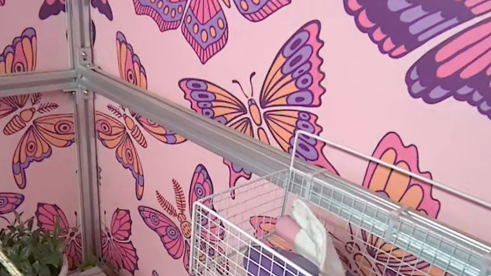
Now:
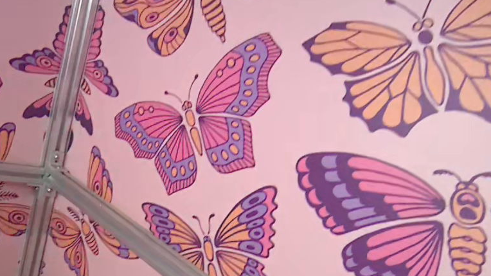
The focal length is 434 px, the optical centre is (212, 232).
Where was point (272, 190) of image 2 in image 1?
[314, 25]
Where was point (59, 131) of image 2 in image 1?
[80, 25]
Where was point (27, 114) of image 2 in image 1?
[43, 14]
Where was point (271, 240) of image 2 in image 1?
[321, 85]
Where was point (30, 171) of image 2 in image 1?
[62, 76]
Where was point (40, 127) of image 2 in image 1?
[59, 26]
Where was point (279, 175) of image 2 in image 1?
[321, 4]
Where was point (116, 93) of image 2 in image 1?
out of view
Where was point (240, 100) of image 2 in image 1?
out of view
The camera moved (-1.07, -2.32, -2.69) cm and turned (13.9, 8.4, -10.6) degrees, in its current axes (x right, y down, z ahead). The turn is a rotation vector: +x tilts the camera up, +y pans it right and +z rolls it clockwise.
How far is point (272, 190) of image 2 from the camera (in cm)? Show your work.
Same point in image 1: (314, 25)
Lens distortion: small, but non-square pixels can throw off triangulation
Depth ≈ 55.6 cm
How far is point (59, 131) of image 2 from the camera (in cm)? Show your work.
Same point in image 1: (80, 25)
Lens distortion: small, but non-square pixels can throw off triangulation
Depth ≈ 84.4 cm
